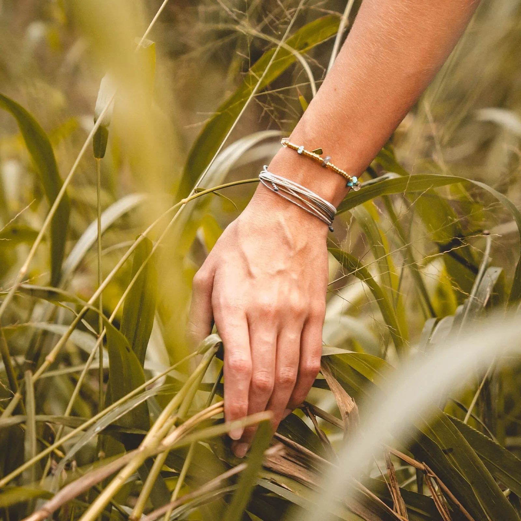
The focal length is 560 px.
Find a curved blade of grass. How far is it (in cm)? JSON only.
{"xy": [243, 95], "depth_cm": 42.5}
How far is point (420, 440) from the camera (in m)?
0.335
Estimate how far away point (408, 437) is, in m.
0.338
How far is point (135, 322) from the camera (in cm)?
35.4
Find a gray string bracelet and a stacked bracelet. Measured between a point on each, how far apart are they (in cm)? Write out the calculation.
Gray string bracelet: at (299, 196), depth ≈ 35.2 cm
Stacked bracelet: at (323, 162), depth ≈ 35.6 cm
Difference across the image ≈ 2.7 cm
Depth difference = 35.6 - 35.2 = 0.4 cm
Total distance = √(difference across the image² + depth difference²) = √(2.7² + 0.4²) = 2.7 cm
